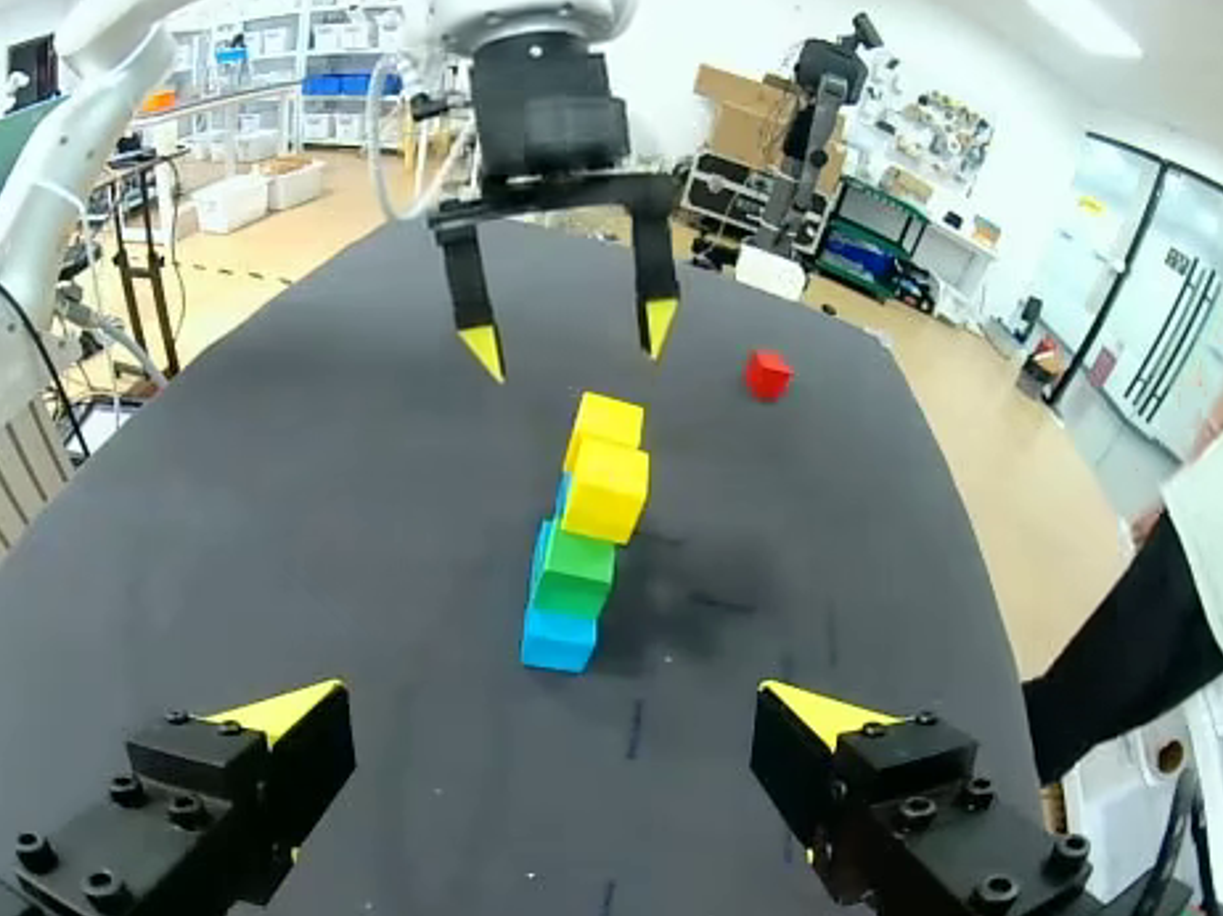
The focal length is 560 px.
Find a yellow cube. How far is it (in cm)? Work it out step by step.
Location: (612, 475)
Edges: (596, 538), (619, 446)
Size in pixels = √((619 - 596)² + (538 - 446)²) = 95 px
Physical size ≈ 4.1 cm
Depth = focal length × physical size / size in pixels = 560 × 4.1 / 95 = 24.2 cm
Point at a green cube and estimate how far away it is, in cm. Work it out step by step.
Location: (575, 565)
Edges: (537, 565), (613, 579)
Size in pixels = √((613 - 537)² + (579 - 565)²) = 77 px
Physical size ≈ 3.2 cm
Depth = focal length × physical size / size in pixels = 560 × 3.2 / 77 = 23.3 cm
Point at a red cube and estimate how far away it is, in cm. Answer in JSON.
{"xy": [763, 374], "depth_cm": 46.5}
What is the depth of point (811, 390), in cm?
50.7
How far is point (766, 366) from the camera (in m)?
0.46
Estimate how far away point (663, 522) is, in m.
0.34
